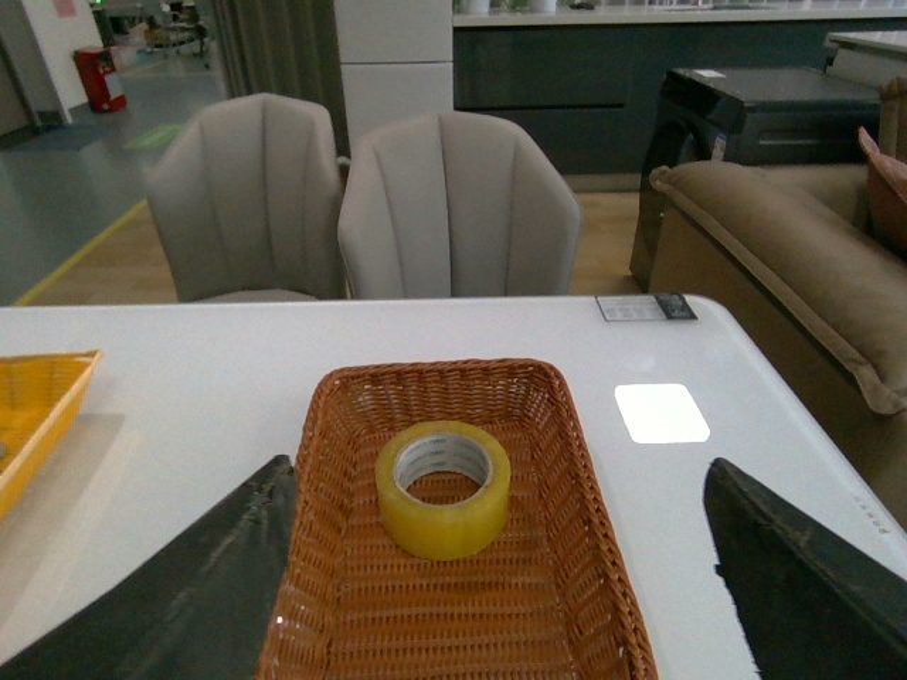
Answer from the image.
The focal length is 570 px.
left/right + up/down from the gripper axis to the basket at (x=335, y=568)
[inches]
3.9 inches to the left, 11.7 inches down
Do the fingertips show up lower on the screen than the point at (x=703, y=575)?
no
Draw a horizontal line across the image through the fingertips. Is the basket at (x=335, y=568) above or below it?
below
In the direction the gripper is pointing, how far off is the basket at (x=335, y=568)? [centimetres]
21.4 centimetres
